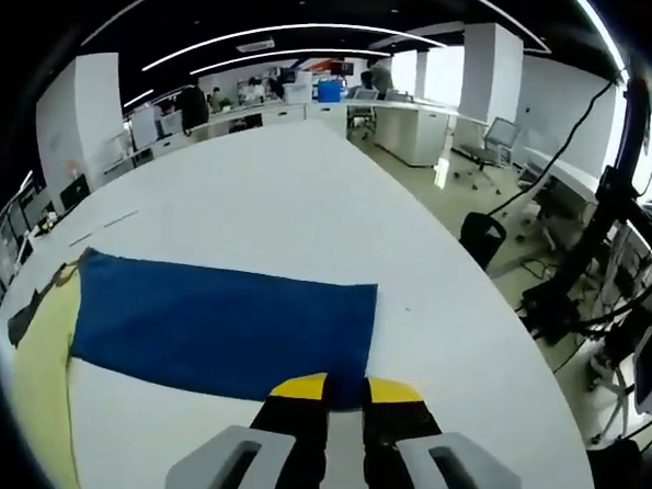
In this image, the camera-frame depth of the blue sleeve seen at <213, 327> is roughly 14.1 cm.
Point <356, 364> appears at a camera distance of 12.0 cm.
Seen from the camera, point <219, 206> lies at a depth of 29.5 cm.
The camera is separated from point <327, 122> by 202.1 cm.
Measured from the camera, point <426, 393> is 10.5 cm away.
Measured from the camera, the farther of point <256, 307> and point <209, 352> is point <256, 307>.
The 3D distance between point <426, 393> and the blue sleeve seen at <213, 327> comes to 14.5 cm.
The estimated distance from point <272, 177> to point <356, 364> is 31.6 cm.
